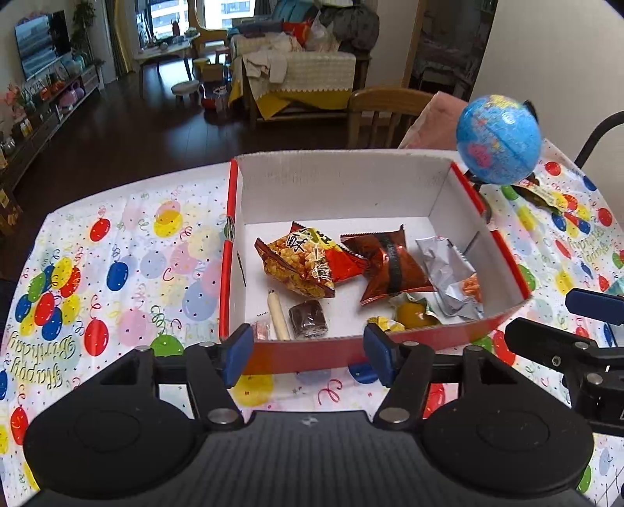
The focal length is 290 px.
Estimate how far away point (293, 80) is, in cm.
156.0
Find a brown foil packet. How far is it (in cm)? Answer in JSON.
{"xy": [393, 272], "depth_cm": 29.2}
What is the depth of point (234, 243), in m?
0.251
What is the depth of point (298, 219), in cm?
38.8
